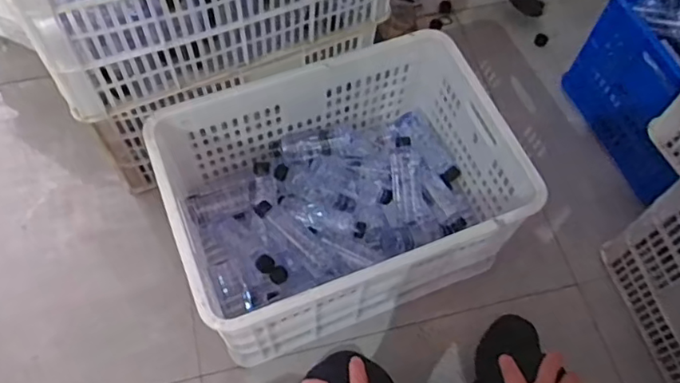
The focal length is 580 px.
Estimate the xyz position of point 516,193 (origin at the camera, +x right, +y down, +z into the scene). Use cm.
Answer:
(32.8, 0.4, 106.2)

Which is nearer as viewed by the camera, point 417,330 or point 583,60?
point 417,330

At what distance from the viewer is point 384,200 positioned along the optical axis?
120.1 centimetres

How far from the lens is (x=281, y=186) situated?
3.868 ft

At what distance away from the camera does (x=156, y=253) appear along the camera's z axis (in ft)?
3.987

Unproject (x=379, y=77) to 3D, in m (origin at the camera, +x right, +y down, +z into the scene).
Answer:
(0.083, -0.238, 1.200)

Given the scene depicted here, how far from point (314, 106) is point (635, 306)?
0.799m

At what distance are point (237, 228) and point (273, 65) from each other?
33.5 cm

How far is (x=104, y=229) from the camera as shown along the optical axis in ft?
4.096

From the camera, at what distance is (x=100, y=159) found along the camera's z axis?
136.8cm

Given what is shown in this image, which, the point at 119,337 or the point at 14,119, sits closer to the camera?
the point at 119,337

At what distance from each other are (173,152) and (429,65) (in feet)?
1.792

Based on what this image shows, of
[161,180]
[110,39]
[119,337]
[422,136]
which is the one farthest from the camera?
[422,136]

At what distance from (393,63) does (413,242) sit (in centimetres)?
37.3

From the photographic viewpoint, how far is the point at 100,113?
0.944 metres

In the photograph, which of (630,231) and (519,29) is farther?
(519,29)

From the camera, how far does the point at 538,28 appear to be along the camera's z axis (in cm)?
157.3

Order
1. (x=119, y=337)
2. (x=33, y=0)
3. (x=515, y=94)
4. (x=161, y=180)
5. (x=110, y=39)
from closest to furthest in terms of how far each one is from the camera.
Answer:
(x=33, y=0), (x=110, y=39), (x=161, y=180), (x=119, y=337), (x=515, y=94)

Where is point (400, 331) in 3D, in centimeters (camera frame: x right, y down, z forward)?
(12.5, 29.0, 118.7)

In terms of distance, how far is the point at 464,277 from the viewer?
128.4cm

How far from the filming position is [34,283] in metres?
1.203

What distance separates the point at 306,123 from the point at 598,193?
729 mm

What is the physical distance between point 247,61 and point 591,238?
2.817 feet
